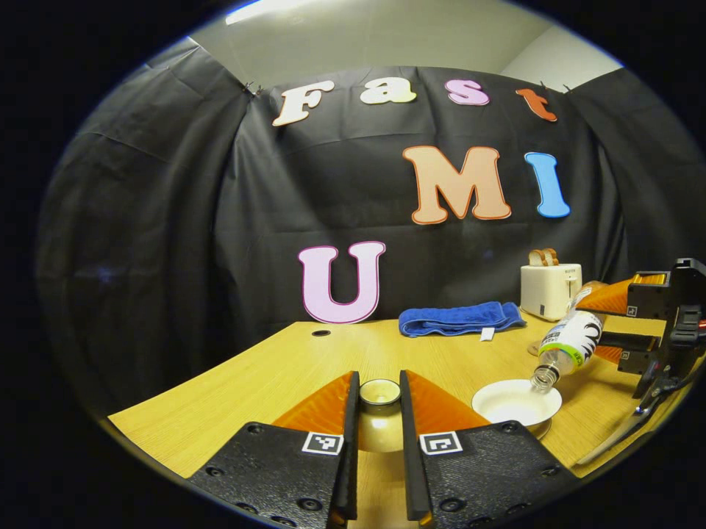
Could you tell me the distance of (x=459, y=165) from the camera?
68.0 centimetres

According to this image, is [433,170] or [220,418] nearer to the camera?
[220,418]

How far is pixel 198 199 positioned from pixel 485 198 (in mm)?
954

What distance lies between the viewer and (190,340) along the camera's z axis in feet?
1.815

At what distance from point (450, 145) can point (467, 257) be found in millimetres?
459

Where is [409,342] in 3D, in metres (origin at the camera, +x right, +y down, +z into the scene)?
(0.125, 0.201, 0.497)

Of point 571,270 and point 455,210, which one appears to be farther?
point 455,210

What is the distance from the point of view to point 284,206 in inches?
31.38

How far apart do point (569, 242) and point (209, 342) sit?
129.1 cm

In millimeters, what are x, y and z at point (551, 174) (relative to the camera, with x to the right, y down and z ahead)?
(724, -394, 582)

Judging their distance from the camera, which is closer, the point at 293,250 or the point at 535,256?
the point at 535,256

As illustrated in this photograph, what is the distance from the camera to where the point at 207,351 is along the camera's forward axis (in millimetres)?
604

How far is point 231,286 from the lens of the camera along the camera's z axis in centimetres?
73.0

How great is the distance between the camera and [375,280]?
0.748m

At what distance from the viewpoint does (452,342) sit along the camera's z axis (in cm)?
45.4

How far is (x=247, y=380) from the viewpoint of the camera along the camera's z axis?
311 mm

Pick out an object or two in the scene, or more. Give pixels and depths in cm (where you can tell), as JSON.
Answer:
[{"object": "open teacup", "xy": [516, 403]}, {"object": "bottle", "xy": [568, 344]}, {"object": "small round lid", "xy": [379, 392]}, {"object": "table", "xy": [263, 383], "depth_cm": 30.6}, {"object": "toaster", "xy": [549, 288], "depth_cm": 42.9}, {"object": "folded blue towel", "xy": [458, 318], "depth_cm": 56.3}]

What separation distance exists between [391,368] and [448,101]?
1.057 metres
